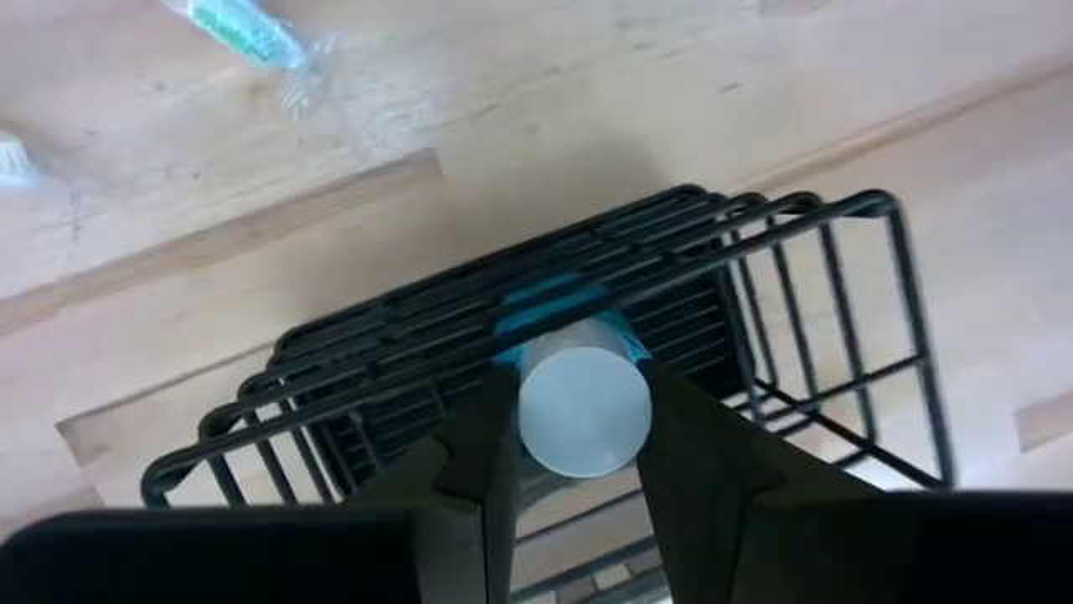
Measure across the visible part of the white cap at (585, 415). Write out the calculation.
Physical span ~ 2.2 cm
Endpoints: (585, 346), (585, 477)
Span in the image = 477 - 346 = 131 px
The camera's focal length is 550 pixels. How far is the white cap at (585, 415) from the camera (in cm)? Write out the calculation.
Distance = focal length * physical span / span in the image = 550 * 2.2 / 131 = 9.2 cm
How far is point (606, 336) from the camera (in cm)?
10.0
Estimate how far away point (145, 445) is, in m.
0.193
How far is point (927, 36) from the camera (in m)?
0.212
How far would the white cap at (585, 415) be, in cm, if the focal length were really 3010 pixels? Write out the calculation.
Distance = focal length * physical span / span in the image = 3010 * 2.2 / 131 = 50.5 cm
